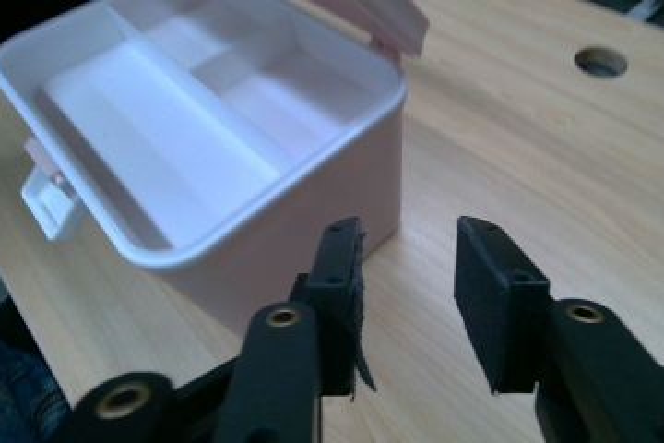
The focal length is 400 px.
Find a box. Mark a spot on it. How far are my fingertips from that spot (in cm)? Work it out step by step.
Where the fingertips would meet: pixel (407, 244), depth ≈ 11.2 cm
Box: pixel (209, 109), depth ≈ 22.4 cm
Ahead = object depth − fingertip depth = 22.4 − 11.2 = 11.2 cm
Right of the fingertips ≈ -10.2 cm
Down from the fingertips ≈ -6.9 cm
Total distance = √(ahead² + right² + down²) = √(11.2² + (-10.2)² + (-6.9)²) = 16.6 cm
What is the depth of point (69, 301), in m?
0.30
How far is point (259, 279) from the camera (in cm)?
21.0
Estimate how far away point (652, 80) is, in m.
0.38
